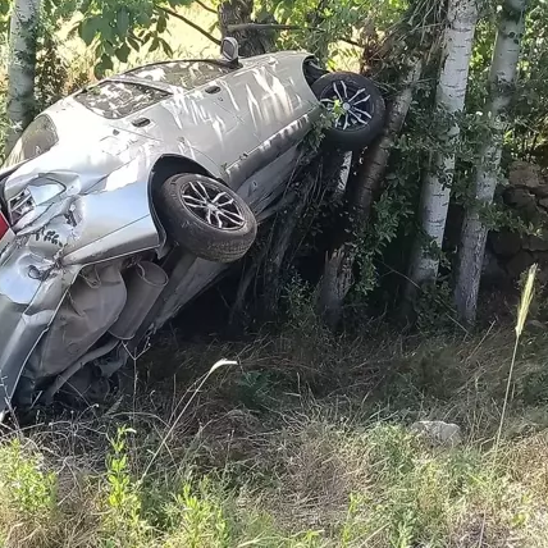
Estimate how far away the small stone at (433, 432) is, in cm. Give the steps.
Edges: (411, 430), (461, 435)
Actual size ≈ 23.9 cm
Size in the image = √((461 − 411)² + (435 − 430)²) = 50 px
Focal length ≈ 790 px
Distance = focal length × actual size ÷ size in the image = 790 × 23.9 ÷ 50 = 377.6 cm
